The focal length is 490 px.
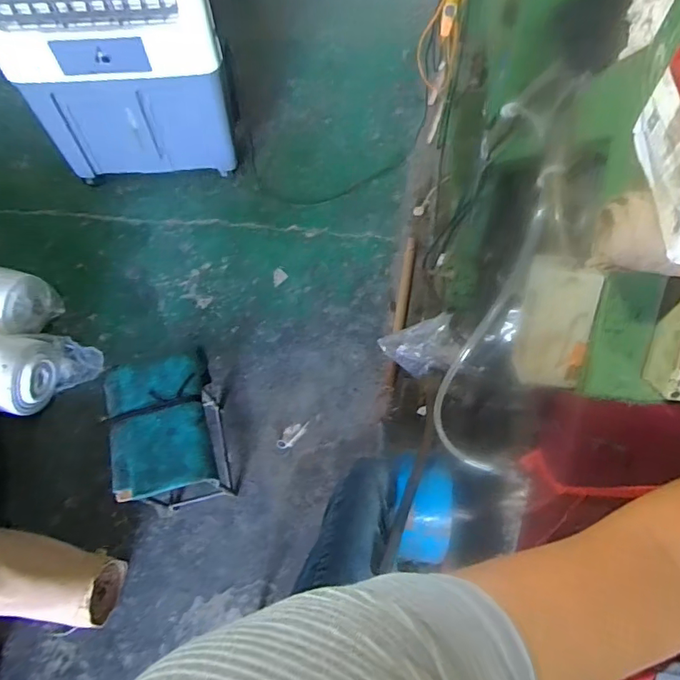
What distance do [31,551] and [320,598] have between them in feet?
5.321

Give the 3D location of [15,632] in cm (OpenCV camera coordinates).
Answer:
(-96.8, 87.2, 147.1)

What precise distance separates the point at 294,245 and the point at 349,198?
1.106 feet

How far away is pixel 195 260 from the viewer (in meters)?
2.161

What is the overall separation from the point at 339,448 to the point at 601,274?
1.502 metres

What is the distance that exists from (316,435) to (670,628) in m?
1.528

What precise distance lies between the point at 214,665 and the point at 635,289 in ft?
1.090

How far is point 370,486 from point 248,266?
55.04 inches

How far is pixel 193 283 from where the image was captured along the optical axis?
197.2 cm

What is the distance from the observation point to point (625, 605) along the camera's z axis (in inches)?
11.09

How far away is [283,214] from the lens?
2.165m

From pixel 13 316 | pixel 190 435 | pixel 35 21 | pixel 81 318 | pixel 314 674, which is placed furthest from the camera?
pixel 81 318

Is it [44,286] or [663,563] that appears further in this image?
[44,286]

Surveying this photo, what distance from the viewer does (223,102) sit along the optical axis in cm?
187.2

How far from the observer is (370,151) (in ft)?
7.185

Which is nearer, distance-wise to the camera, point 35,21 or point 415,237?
point 35,21

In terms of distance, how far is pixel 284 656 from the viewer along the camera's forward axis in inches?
6.80

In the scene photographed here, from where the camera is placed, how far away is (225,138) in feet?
6.607

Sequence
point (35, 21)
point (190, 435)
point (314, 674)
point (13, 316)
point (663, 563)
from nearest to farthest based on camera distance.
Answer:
point (314, 674)
point (663, 563)
point (190, 435)
point (35, 21)
point (13, 316)

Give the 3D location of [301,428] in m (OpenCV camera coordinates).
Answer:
(-0.137, 0.316, 1.769)

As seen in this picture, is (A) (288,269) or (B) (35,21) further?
(A) (288,269)

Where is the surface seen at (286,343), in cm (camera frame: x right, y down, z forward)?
(-21.1, 1.6, 195.6)

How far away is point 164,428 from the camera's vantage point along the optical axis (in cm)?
131.7
